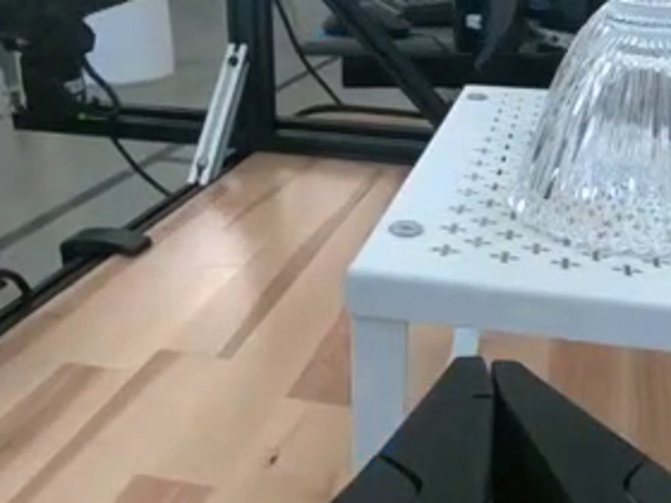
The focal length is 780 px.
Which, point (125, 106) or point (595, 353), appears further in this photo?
point (125, 106)

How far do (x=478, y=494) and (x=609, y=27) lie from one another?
0.589 feet

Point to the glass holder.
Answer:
(631,135)

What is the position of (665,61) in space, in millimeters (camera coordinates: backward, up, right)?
(-205, 52, 90)

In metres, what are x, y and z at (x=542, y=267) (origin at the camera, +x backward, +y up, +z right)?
(-0.194, -0.004, 0.053)

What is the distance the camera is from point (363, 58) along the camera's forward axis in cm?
95.6

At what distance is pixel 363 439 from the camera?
0.713 ft

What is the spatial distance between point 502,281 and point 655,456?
220 millimetres

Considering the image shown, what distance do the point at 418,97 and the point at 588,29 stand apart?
0.512m

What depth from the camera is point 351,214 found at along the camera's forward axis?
0.633 metres

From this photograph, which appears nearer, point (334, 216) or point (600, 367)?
point (600, 367)

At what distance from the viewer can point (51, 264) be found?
21.80 inches

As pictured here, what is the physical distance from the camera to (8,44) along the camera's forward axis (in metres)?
0.838

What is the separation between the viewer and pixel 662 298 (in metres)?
0.178

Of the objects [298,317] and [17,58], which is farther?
[17,58]

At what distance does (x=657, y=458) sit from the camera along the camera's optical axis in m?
0.353

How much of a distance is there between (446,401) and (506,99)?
29.3 centimetres

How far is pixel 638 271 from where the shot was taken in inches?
7.58
